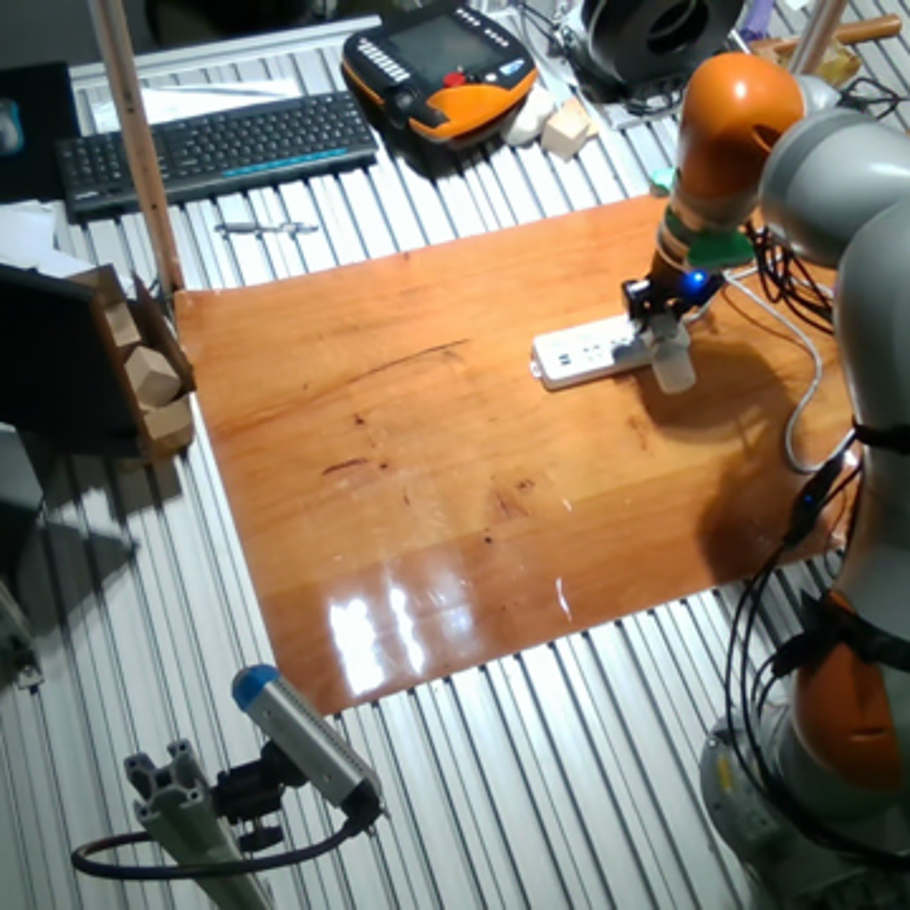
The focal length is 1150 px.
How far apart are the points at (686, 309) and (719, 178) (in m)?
0.32
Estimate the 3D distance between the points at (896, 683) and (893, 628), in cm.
4.7
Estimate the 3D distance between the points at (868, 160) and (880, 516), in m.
0.30
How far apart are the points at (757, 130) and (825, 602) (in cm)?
47.7
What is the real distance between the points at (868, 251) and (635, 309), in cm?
61.1
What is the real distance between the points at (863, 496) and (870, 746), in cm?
20.8
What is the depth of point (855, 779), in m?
0.97
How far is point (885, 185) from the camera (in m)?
0.97
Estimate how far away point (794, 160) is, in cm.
102.1
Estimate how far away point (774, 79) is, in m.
1.15
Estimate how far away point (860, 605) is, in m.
0.95
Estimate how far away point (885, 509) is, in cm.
93.3
